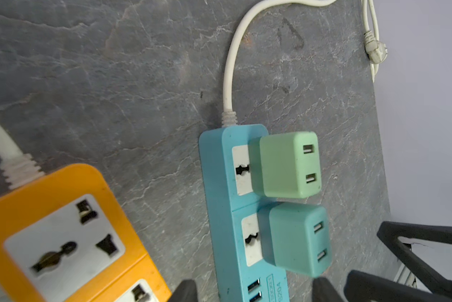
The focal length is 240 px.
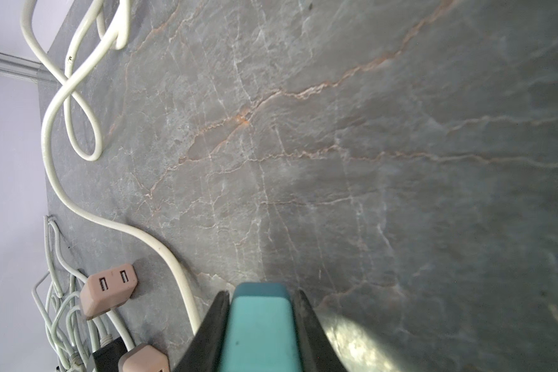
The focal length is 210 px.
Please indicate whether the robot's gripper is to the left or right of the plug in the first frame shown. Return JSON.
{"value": "left"}

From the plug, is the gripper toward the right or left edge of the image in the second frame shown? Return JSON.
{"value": "right"}

